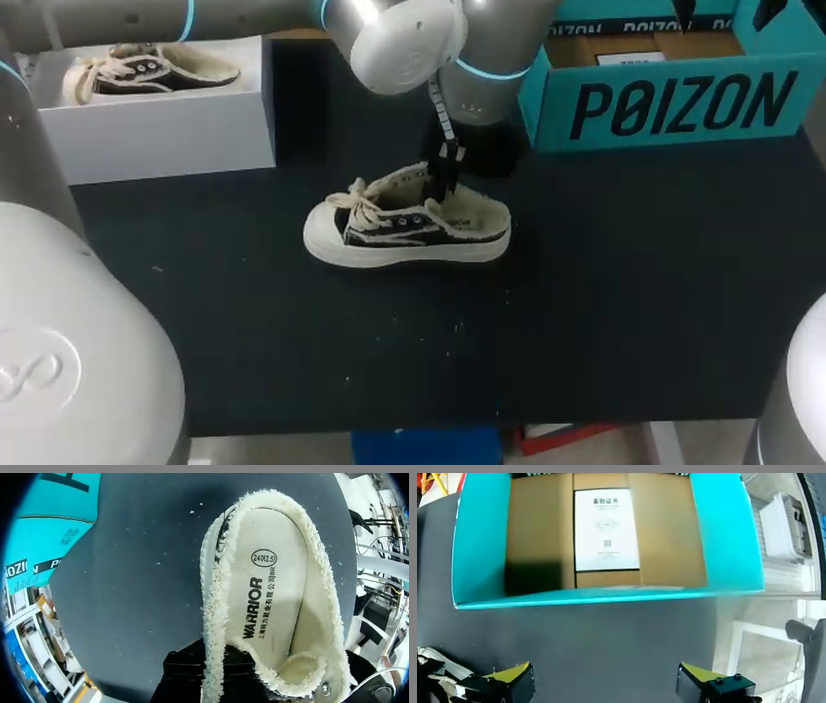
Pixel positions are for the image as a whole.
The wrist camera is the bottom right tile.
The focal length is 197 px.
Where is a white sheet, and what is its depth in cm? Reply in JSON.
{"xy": [607, 532], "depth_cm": 34.6}
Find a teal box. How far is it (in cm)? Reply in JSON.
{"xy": [476, 537], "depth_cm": 23.7}
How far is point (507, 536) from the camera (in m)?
0.34
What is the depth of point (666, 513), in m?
0.34
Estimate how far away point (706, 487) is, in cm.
28.6
